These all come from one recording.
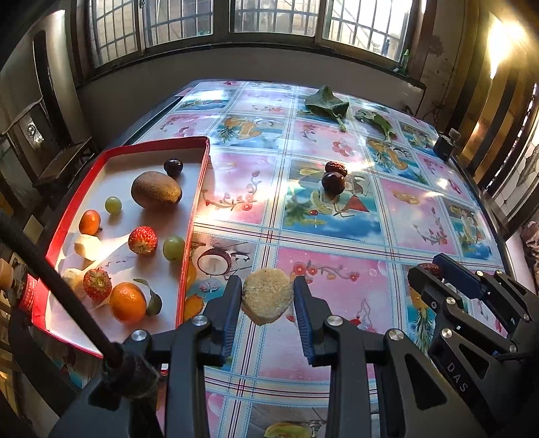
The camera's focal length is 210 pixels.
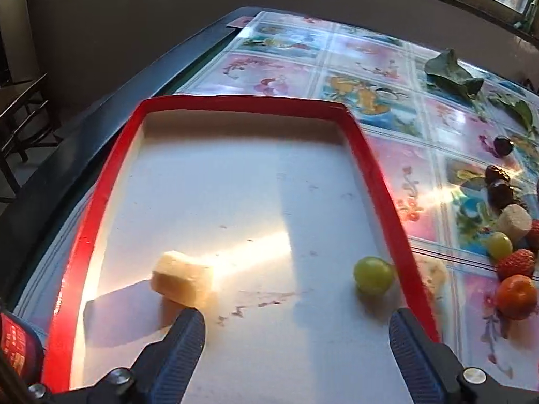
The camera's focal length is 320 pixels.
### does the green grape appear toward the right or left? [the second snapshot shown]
Right.

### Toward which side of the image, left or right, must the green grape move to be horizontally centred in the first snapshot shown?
Right.

